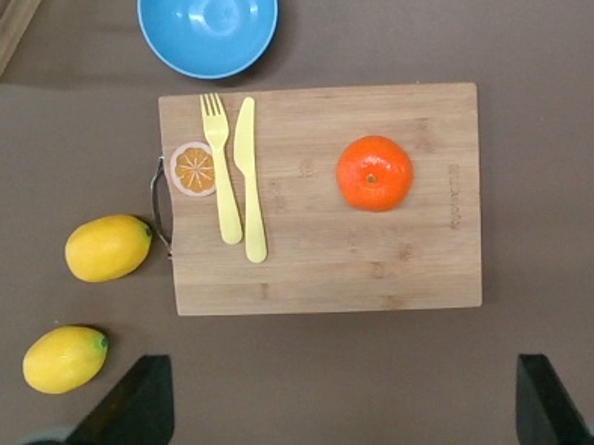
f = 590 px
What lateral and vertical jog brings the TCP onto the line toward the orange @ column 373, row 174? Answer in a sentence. To line the gripper up with the orange @ column 373, row 174, it should move 0.0 centimetres to the right and 0.2 centimetres up.
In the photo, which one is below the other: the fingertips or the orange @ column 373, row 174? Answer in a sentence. In the photo, the fingertips are below the orange @ column 373, row 174.
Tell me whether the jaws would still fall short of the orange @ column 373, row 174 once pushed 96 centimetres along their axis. no
